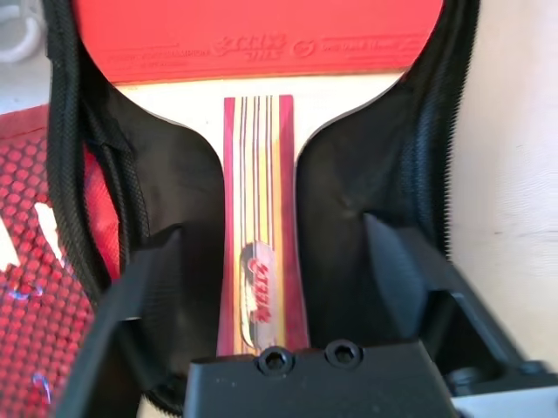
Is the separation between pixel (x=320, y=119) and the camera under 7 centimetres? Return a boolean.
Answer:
false
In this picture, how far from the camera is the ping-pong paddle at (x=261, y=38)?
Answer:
11.5 centimetres from the camera.
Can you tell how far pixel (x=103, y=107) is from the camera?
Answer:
13.1 centimetres.
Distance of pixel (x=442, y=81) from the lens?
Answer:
I'd estimate 12.5 centimetres.
